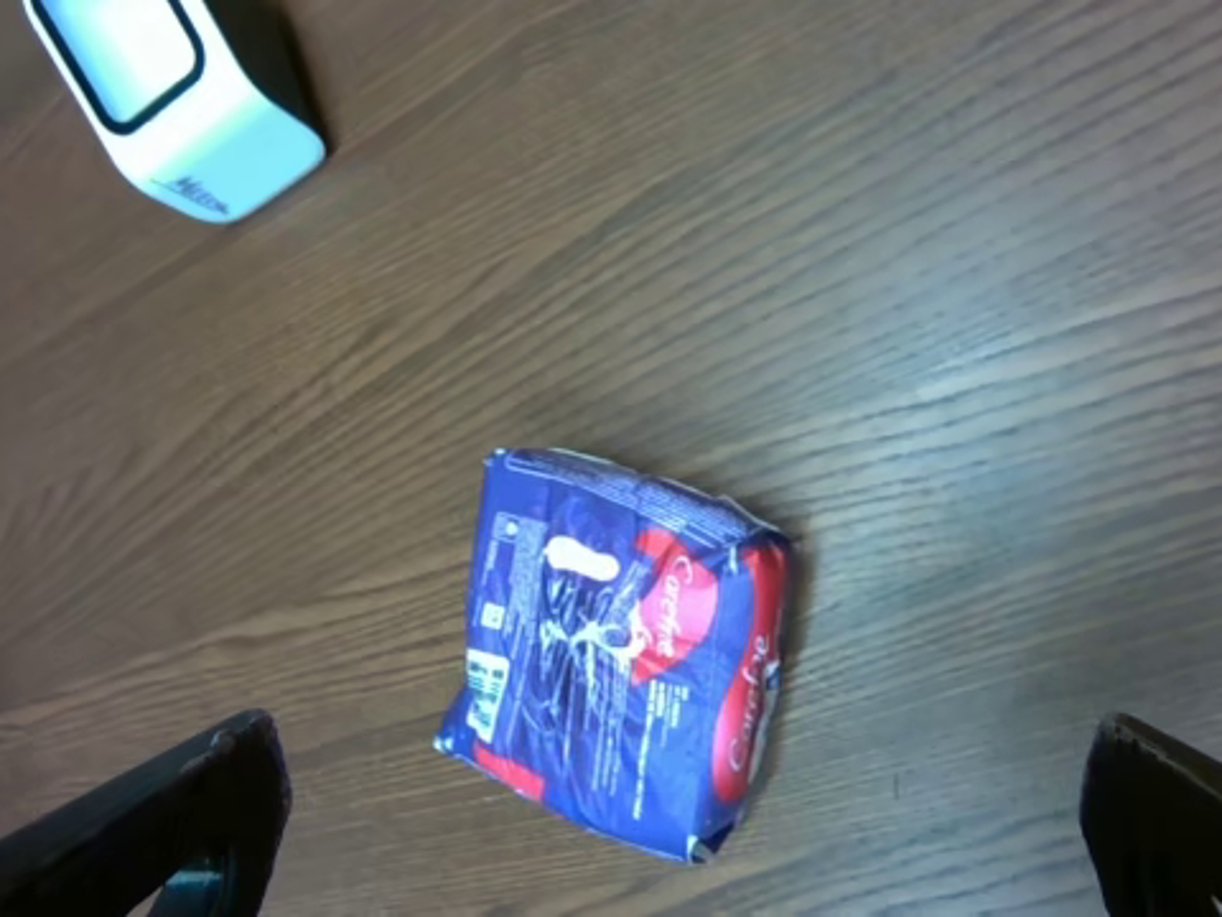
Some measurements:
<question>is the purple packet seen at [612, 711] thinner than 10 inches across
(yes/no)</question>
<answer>Yes</answer>
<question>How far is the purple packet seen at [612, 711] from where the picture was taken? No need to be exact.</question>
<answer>Estimated at 11 inches.</answer>
